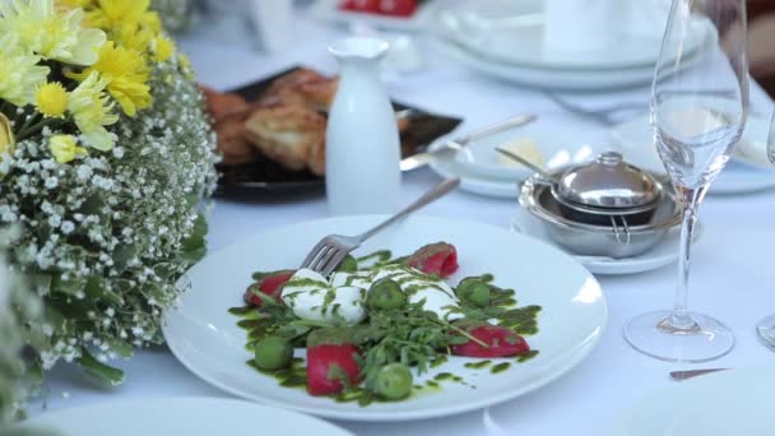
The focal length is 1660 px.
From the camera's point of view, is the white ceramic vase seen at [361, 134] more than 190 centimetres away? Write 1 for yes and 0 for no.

0

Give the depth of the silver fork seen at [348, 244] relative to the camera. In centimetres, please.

118.6 centimetres

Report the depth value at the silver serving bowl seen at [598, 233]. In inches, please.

46.7 inches

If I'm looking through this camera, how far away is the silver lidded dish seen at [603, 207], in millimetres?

1198 millimetres

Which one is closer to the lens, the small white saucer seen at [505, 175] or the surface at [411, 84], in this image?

the small white saucer seen at [505, 175]

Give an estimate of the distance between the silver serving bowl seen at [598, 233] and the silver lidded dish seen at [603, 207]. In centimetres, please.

2.3 centimetres

